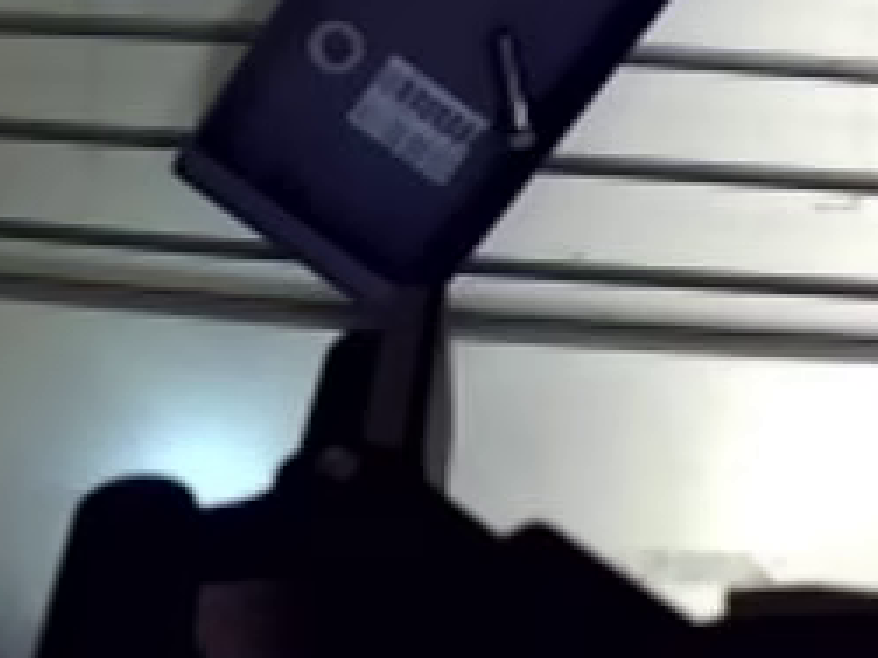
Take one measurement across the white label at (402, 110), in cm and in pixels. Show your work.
True span ≈ 5.1 cm
Endpoints: (367, 85), (464, 153)
Apparent span = √((464 - 367)² + (153 - 85)²) = 118 px
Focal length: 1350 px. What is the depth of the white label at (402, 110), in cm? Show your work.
Depth = focal length × true span / apparent span = 1350 × 5.1 / 118 = 58.3 cm
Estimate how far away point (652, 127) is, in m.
0.57
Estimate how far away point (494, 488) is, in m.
0.62
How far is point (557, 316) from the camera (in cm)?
60.3
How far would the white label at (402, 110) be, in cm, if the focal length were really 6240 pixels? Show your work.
Depth = focal length × true span / apparent span = 6240 × 5.1 / 118 = 269.7 cm
